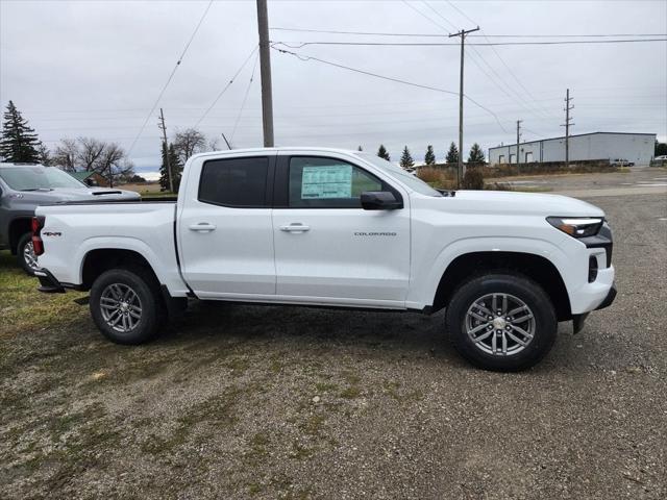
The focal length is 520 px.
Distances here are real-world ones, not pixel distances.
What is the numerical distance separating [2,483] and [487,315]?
3376 millimetres

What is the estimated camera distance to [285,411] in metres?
3.59

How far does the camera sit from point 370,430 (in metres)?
3.29

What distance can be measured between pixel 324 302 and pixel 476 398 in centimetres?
150

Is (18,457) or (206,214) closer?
(18,457)

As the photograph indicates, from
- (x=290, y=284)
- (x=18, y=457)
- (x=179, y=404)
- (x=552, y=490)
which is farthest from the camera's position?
(x=290, y=284)

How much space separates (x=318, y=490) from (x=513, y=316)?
2096mm

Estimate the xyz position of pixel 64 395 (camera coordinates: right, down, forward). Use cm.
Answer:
(-210, 114, 404)

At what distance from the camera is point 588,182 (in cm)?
3900

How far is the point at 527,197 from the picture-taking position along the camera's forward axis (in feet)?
13.7

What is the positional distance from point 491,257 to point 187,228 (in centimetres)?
268

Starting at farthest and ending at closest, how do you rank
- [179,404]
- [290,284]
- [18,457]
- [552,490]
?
[290,284] > [179,404] > [18,457] > [552,490]

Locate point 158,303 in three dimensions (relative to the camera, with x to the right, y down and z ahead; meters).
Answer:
(-1.71, 0.53, 5.06)

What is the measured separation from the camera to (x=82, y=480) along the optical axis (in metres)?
2.89

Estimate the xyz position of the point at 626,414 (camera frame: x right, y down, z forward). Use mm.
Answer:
(1918, 1073, 3383)

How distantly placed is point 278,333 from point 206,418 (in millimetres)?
1799

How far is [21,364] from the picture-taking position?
4.77m

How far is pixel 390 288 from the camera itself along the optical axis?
4.25 meters

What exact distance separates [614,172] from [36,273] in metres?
65.5

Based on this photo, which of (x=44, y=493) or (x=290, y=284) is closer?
(x=44, y=493)

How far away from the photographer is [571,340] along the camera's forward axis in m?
4.80

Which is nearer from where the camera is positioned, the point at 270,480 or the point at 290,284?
the point at 270,480

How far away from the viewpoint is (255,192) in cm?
464
